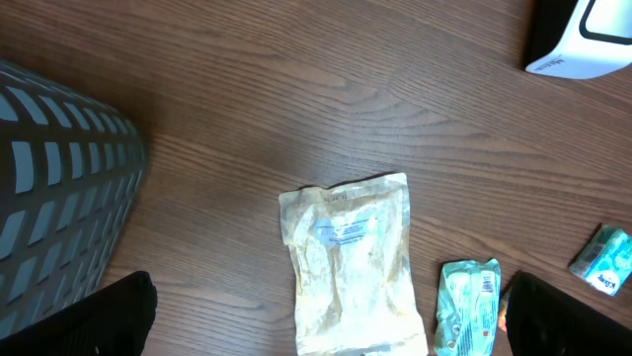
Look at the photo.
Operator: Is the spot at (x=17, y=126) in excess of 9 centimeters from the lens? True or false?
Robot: true
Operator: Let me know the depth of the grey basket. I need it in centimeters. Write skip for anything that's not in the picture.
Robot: 17.8
